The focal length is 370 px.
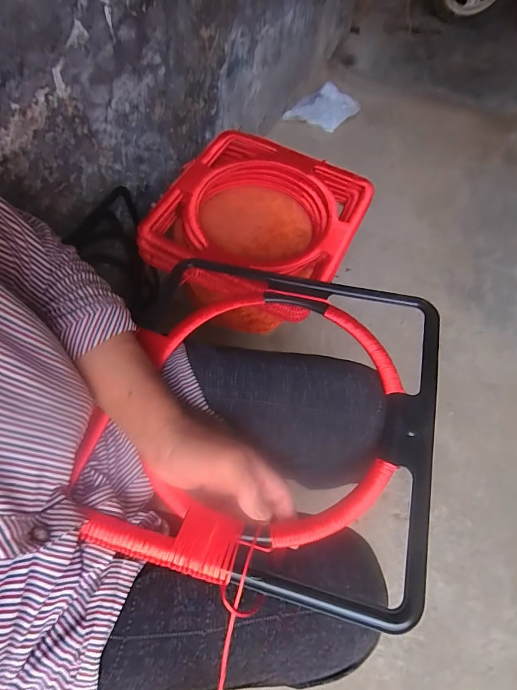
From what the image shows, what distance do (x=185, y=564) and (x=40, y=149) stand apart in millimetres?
560

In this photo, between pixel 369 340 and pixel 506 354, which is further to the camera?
pixel 506 354

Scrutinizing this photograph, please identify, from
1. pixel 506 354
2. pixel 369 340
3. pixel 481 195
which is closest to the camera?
pixel 369 340

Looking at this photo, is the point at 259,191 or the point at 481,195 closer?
the point at 259,191

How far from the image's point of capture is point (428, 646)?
63.8 centimetres

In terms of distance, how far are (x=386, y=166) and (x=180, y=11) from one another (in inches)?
32.80

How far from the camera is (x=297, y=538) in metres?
0.308

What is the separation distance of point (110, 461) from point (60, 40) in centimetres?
54.5

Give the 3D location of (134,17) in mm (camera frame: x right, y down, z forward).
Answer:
(-196, -519, 578)

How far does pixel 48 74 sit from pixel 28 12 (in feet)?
0.201

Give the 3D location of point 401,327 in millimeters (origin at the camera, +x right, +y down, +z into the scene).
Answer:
(372, -45, 951)

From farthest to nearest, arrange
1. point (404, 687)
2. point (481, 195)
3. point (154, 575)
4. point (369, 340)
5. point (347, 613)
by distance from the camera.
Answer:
point (481, 195)
point (404, 687)
point (369, 340)
point (154, 575)
point (347, 613)

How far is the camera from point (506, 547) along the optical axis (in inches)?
28.01

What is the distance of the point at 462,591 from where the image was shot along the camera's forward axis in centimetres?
67.7

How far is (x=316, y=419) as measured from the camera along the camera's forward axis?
0.356 metres

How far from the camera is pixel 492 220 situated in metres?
1.171

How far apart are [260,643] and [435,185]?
4.435 ft

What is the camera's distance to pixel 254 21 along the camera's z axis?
35.70 inches

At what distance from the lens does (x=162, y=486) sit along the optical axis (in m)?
0.327

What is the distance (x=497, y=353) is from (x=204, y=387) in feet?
2.778

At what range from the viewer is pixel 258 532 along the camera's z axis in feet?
1.025

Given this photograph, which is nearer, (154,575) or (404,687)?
(154,575)

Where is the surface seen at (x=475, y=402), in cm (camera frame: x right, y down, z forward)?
(49.9, 13.3, 84.1)
